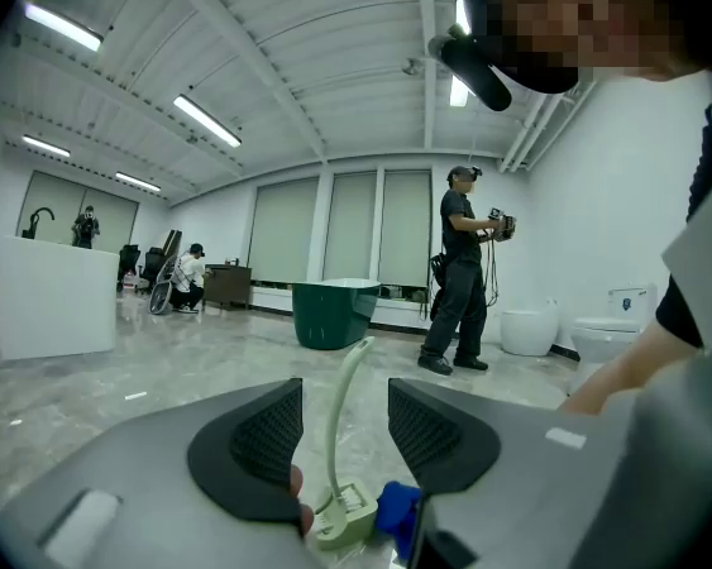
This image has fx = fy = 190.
the dark green tub at (334, 312) depth value = 1.37 meters.
viewer distance to the standing person at (458, 276) = 1.18 meters.
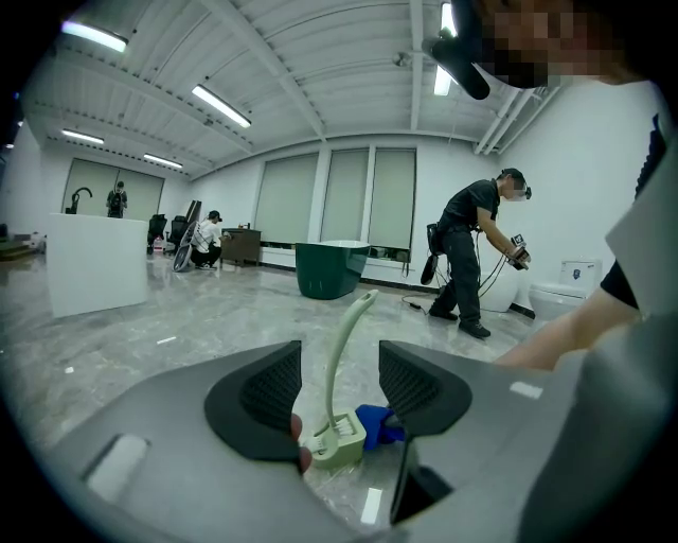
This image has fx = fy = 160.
the standing person at (465, 255) depth value = 0.97 meters.
viewer distance to the dark green tub at (328, 270) = 1.37 meters.
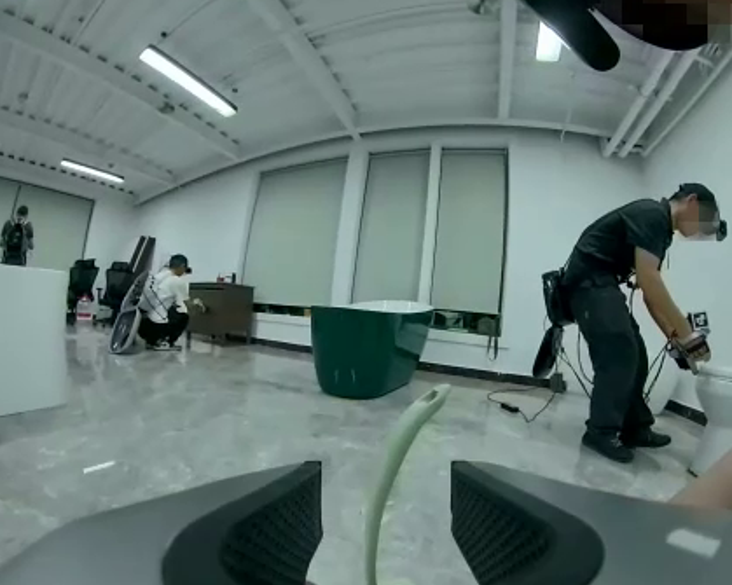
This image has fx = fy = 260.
the green tub at (372, 350) depth value = 1.35 meters.
viewer distance to the spot at (381, 161) = 3.13 meters.
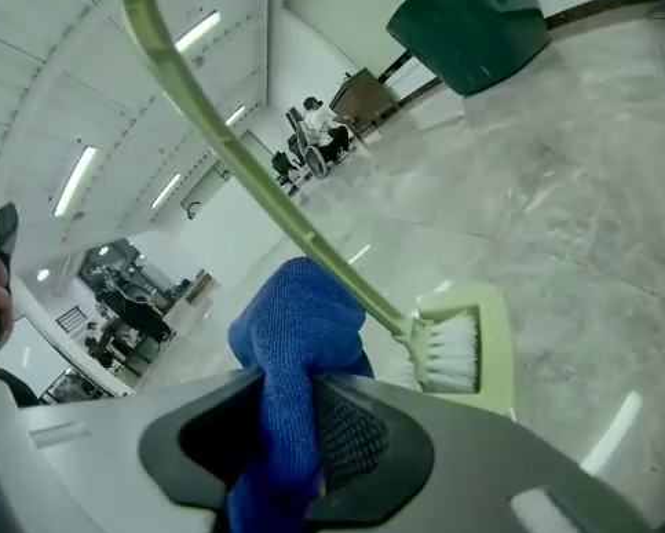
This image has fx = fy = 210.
the spot at (375, 284) depth value = 0.40 meters.
viewer distance to the spot at (377, 367) = 0.26 meters.
